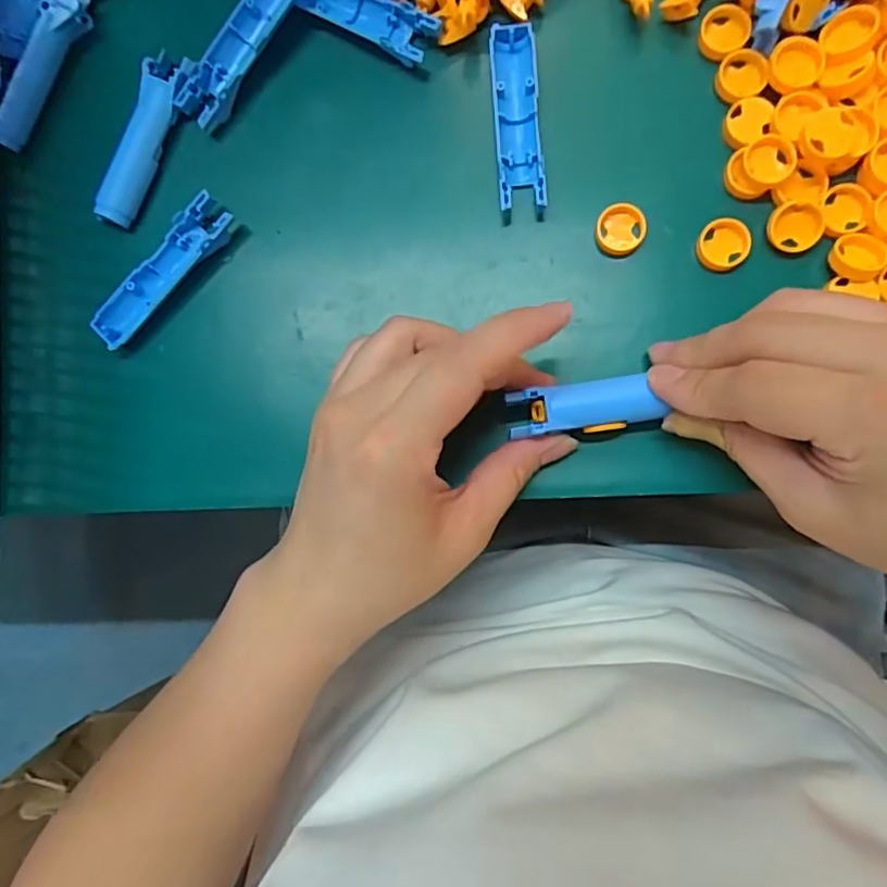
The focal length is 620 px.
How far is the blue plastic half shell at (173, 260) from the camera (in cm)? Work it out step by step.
Edge pixels: (96, 334), (223, 208)
Real size ≈ 7.9 cm
Apparent size = sqrt((223 - 96)^2 + (334 - 208)^2) = 179 px
Distance from the camera = focal length * real size / apparent size = 620 * 7.9 / 179 = 27.4 cm
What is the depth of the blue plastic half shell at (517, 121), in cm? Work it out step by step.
Edge pixels: (524, 22), (539, 219)
Real size ≈ 8.4 cm
Apparent size = sqrt((539 - 524)^2 + (219 - 22)^2) = 198 px
Distance from the camera = focal length * real size / apparent size = 620 * 8.4 / 198 = 26.3 cm
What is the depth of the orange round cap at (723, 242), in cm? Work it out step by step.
Edge pixels: (695, 245), (752, 245)
Real size ≈ 2.3 cm
Apparent size = 752 - 695 = 57 px
Distance from the camera = focal length * real size / apparent size = 620 * 2.3 / 57 = 25.0 cm
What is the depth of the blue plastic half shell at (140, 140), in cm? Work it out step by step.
Edge pixels: (169, 60), (112, 224)
Real size ≈ 7.7 cm
Apparent size = sqrt((169 - 112)^2 + (224 - 60)^2) = 174 px
Distance from the camera = focal length * real size / apparent size = 620 * 7.7 / 174 = 27.4 cm
